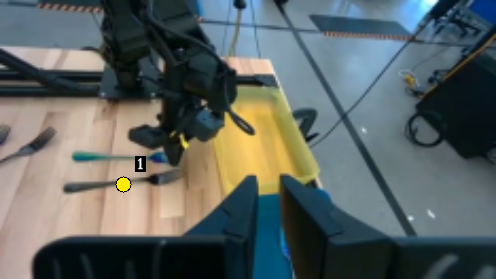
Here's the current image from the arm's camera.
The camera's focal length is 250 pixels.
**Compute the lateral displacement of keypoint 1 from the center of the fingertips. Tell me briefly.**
For keypoint 1: 238 mm left.

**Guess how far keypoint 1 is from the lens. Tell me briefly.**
The depth is 463 mm.

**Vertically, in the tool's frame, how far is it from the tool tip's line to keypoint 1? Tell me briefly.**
About 183 mm down.

